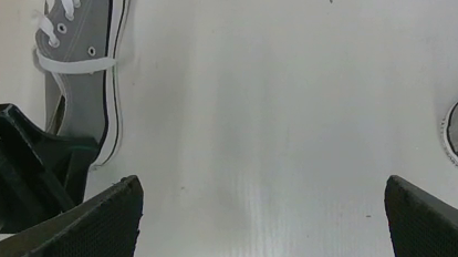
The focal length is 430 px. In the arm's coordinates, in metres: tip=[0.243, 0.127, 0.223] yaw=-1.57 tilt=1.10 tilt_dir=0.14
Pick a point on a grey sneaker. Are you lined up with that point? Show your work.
Grey sneaker: at (81, 27)
Spot straight below the gripper: (336, 205)
Gap right in the image ≈ -0.223 m
Gap up in the image ≈ 0.165 m
Image right, in the arm's axes = (cos(yaw), sin(yaw)) = (cos(-1.57), sin(-1.57)) = (0.001, -1.000)
Image up, in the arm's axes = (-sin(yaw), cos(yaw)) = (1.000, 0.001)
Move = gap right × image right + gap up × image up = -0.223 × (0.001, -1.000) + 0.165 × (1.000, 0.001) = (0.165, 0.223) m
Target = tip + move = (0.243, 0.127) + (0.165, 0.223) = (0.408, 0.350) m
Length of the move = √(0.165² + 0.223²) = 0.277 m
Lined up (within 0.02 m)? 0.277 ≥ 0.02, so no
